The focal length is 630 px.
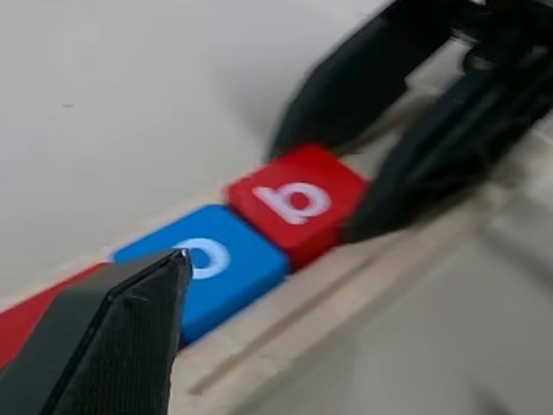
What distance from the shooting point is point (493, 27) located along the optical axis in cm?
18.0

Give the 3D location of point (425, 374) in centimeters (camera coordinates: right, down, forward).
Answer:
(3.3, 3.7, 13.5)

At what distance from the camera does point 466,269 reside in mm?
161

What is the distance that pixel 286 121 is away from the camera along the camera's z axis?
0.618 feet

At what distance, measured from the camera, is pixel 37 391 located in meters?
0.066

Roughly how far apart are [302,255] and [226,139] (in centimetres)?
7.0

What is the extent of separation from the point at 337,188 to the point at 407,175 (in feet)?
0.069

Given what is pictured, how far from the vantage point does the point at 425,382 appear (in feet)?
0.438

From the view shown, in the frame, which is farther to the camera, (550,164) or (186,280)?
(550,164)

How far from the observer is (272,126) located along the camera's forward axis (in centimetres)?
22.0

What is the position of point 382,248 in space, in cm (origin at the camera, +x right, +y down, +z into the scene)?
(2.9, 1.1, 16.6)

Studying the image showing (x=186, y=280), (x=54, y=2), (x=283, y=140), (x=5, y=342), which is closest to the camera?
(x=186, y=280)

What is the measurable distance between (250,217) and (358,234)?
28 mm

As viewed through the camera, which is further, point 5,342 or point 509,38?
point 509,38

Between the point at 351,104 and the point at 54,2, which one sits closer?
the point at 351,104

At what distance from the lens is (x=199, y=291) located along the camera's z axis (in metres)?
0.146

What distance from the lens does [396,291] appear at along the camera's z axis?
155 mm

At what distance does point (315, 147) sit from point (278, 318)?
6.0 centimetres

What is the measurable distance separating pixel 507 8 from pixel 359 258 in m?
0.081

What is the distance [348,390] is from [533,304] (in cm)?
5.3

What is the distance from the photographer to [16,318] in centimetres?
14.1

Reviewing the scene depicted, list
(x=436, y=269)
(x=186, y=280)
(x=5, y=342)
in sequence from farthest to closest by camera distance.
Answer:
1. (x=436, y=269)
2. (x=5, y=342)
3. (x=186, y=280)

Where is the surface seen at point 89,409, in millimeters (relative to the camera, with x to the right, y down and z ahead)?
(-20, 22, 69)
